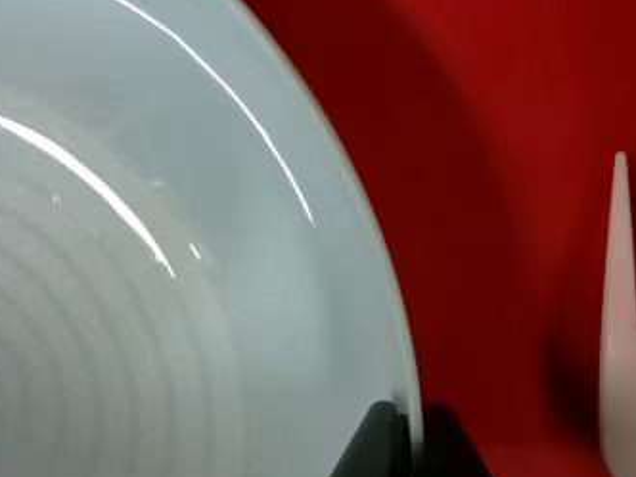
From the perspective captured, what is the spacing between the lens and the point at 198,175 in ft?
0.34

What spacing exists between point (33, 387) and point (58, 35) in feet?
0.20

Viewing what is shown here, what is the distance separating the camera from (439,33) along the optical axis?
0.297ft

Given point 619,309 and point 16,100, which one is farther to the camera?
point 16,100

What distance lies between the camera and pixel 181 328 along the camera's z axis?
0.362 ft

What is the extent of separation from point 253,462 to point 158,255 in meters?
0.04

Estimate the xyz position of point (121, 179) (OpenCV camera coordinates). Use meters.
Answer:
(-0.032, -0.010, 0.109)

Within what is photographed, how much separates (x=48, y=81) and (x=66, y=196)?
1.9cm

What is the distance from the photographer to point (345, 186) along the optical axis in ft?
0.32

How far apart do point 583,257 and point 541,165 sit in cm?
1.6

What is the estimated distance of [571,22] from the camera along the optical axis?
8.4 cm

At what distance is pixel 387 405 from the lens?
0.09 metres

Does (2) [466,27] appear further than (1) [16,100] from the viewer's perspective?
No

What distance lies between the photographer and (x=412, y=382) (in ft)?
0.32

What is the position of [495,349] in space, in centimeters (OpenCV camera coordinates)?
(2.8, 1.8, 9.8)

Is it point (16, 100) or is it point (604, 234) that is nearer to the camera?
point (604, 234)

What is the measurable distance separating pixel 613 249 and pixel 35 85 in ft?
0.32

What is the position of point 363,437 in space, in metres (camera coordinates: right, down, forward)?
(0.006, 0.025, 0.080)

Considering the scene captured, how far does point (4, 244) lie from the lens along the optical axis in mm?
118

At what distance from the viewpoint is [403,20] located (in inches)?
3.62

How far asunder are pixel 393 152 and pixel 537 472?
57 millimetres
